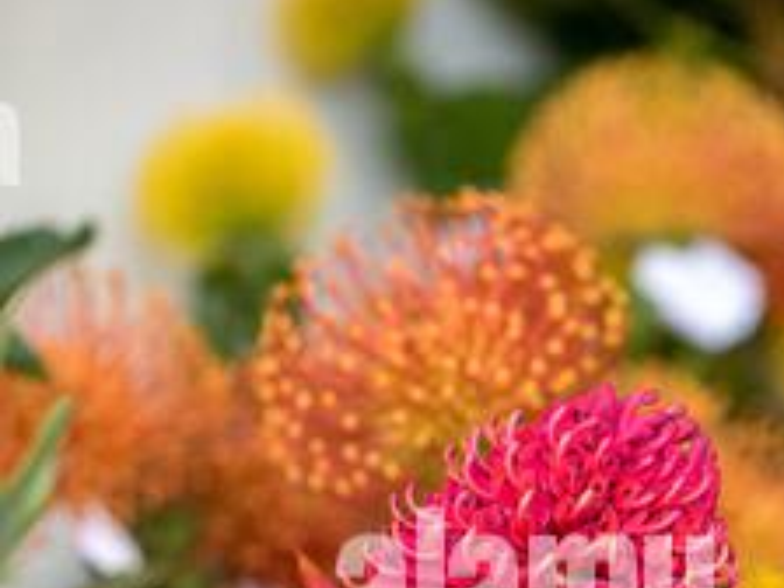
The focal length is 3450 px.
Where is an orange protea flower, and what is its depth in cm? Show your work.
Pixel: (428, 344)
Opposite edges: (267, 435), (589, 253)
Size in pixels = sqrt((589 - 267)**2 + (435 - 253)**2) = 370 px
Actual size ~ 9.7 cm
Distance from the camera = focal length * actual size / size in pixels = 3450 * 9.7 / 370 = 90.4 cm
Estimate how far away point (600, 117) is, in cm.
125.8
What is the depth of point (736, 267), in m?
1.271
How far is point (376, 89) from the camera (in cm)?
153.4
